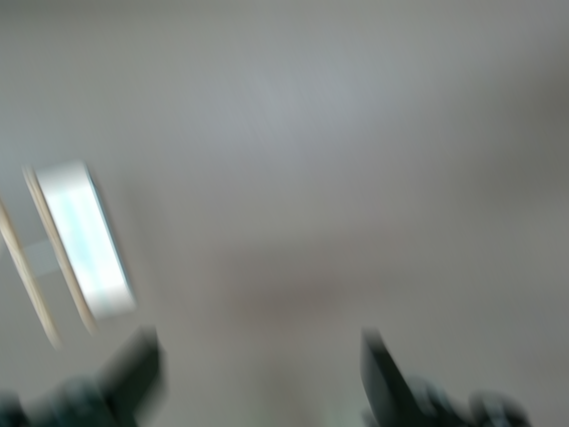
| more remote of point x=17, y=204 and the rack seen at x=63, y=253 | point x=17, y=204 |
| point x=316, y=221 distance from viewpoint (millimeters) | 600 |
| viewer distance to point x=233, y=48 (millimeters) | 549 |
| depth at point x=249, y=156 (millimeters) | 582 |
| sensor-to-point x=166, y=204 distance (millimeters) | 605 |
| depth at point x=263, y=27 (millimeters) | 541 |
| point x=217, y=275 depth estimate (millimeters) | 628 |
